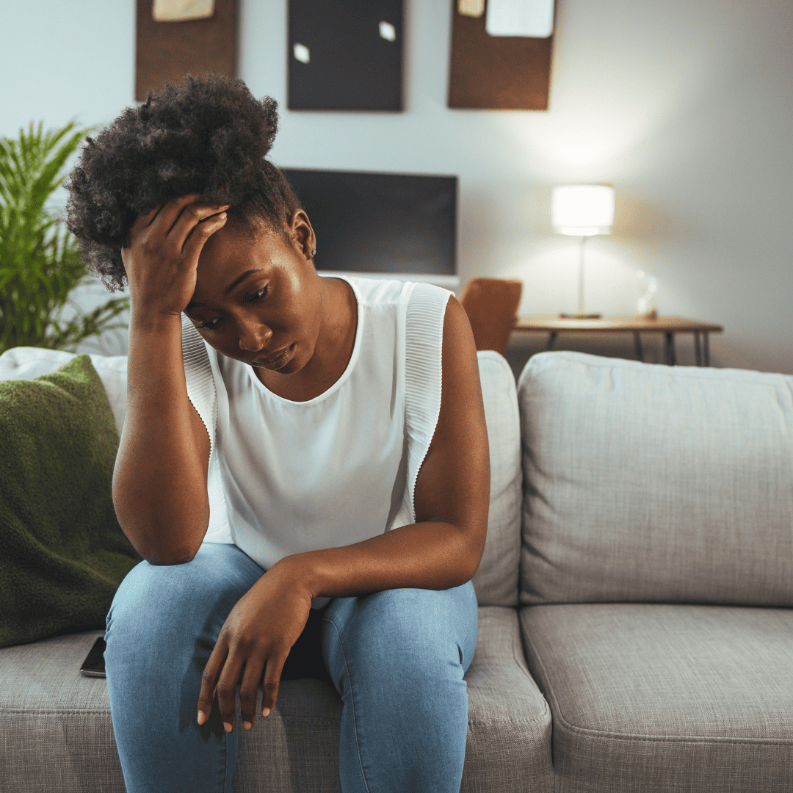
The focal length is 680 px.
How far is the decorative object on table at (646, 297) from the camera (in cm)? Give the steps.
Edges: (646, 273), (647, 318)
Real size ≈ 23.9 cm
Apparent size = √((647 − 646)² + (318 − 273)²) = 45 px
Depth = focal length × real size ÷ apparent size = 680 × 23.9 ÷ 45 = 361.2 cm
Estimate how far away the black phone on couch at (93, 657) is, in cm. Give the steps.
Edges: (100, 636), (99, 678)
Real size ≈ 5.5 cm
Apparent size = √((100 − 99)² + (678 − 636)²) = 42 px
Depth = focal length × real size ÷ apparent size = 680 × 5.5 ÷ 42 = 89.0 cm
